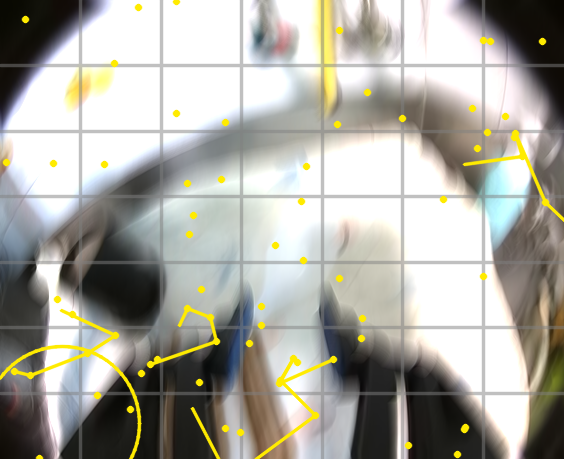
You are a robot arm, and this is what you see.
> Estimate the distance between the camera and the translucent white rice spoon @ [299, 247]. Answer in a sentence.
Relative to the camera, the translucent white rice spoon @ [299, 247] sits at a depth of 9.3 in.
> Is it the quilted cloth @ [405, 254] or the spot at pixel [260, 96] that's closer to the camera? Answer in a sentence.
When the quilted cloth @ [405, 254] and the spot at pixel [260, 96] are compared by distance to the camera, the closer is the quilted cloth @ [405, 254].
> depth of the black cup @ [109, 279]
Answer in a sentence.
The estimated depth of the black cup @ [109, 279] from the camera is 6.4 in.
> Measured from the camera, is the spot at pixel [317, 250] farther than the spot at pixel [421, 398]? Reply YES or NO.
YES
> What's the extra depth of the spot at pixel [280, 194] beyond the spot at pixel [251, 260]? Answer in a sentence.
The depth of the spot at pixel [280, 194] minus the depth of the spot at pixel [251, 260] comes out to 1.7 in.
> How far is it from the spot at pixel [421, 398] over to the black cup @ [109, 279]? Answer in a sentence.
The black cup @ [109, 279] lies at a distance from the spot at pixel [421, 398] of about 9.8 in.
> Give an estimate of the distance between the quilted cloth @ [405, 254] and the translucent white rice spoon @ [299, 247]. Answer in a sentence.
Measured point to point, the quilted cloth @ [405, 254] and the translucent white rice spoon @ [299, 247] are 4.6 in apart.
